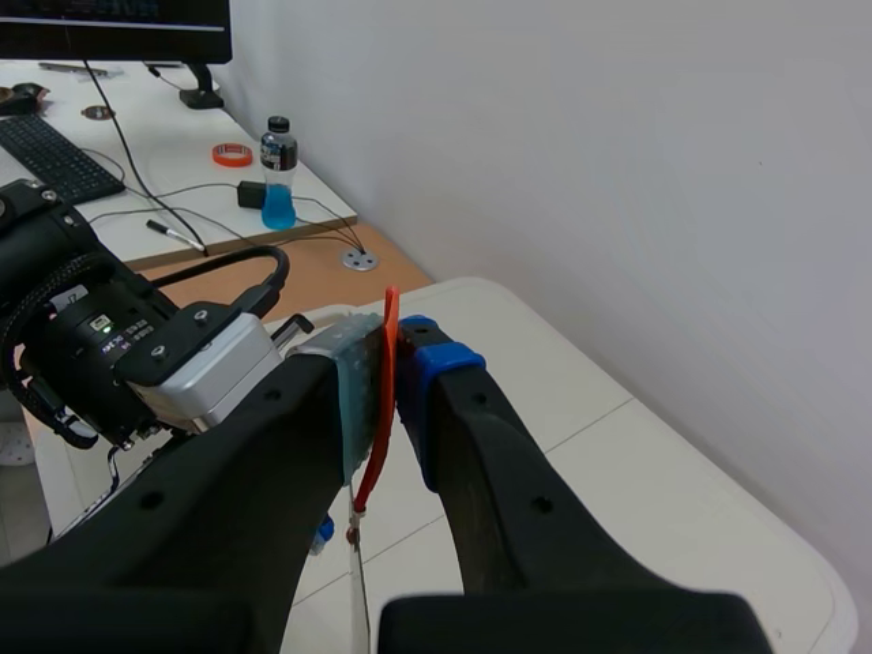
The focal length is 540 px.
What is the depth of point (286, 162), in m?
1.010
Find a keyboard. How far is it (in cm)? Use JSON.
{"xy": [56, 162], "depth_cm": 109.8}
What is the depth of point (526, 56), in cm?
74.5
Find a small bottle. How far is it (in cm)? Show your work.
Position in the image: (277, 143)
Endpoints: (279, 116), (279, 229)
Apparent size = 229 − 116 = 113 px
Physical size ≈ 22.6 cm
Depth = focal length × physical size / apparent size = 540 × 22.6 / 113 = 108.0 cm
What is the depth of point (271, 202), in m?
1.080
